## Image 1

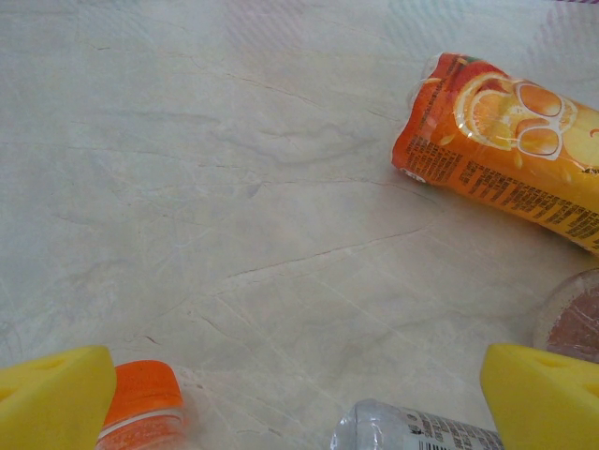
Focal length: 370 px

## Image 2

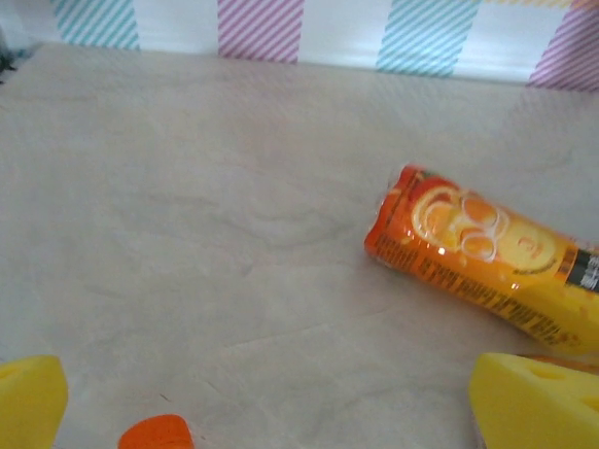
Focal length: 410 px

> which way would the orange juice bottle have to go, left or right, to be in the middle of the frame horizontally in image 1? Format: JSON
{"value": "left"}
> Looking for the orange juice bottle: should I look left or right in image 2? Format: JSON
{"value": "right"}
